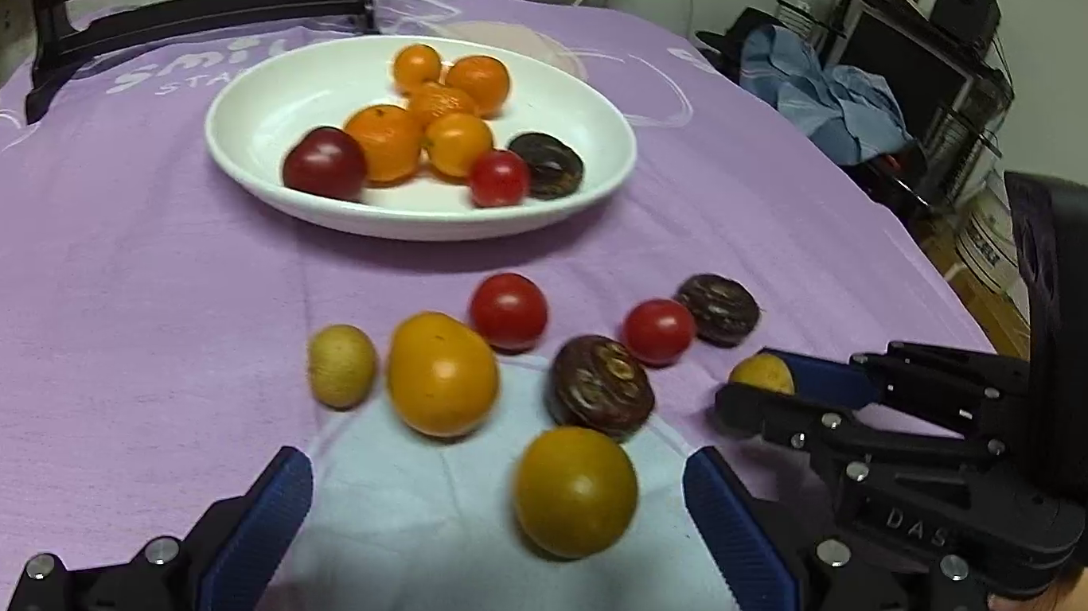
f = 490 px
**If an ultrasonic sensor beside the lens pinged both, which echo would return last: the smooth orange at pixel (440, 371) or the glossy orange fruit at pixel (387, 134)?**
the glossy orange fruit

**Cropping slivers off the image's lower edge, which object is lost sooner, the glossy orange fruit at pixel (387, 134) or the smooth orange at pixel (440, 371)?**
the smooth orange

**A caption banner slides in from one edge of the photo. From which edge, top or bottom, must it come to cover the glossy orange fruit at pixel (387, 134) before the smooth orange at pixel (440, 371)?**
top

